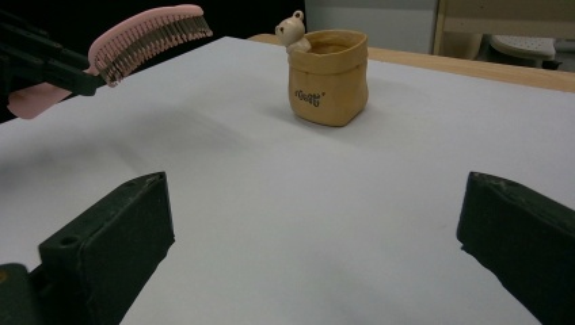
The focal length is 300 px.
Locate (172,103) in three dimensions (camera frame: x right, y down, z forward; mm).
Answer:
(-164, -84, 423)

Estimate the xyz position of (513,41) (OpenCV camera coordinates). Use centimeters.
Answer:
(121.4, -65.0, 156.9)

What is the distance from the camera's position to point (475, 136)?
10.13 inches

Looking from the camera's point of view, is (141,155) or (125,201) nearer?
(125,201)

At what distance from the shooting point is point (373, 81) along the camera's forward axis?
0.373m

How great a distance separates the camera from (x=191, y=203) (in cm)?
25.0

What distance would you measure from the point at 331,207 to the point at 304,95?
0.127 m

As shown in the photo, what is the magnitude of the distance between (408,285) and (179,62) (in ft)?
1.837

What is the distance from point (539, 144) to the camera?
0.773 ft

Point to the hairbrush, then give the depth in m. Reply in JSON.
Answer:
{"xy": [145, 37], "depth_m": 0.269}

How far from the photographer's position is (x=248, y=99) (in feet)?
1.285

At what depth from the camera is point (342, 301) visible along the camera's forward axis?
16.5 cm

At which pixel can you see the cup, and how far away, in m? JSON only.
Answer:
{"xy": [328, 77], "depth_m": 0.270}

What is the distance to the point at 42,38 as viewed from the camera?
11.54 inches

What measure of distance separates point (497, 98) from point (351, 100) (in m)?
0.151

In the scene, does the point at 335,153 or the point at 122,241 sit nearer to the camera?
the point at 122,241

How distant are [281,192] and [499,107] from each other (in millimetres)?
230

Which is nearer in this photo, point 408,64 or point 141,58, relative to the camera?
point 141,58

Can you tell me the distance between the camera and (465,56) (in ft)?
5.300
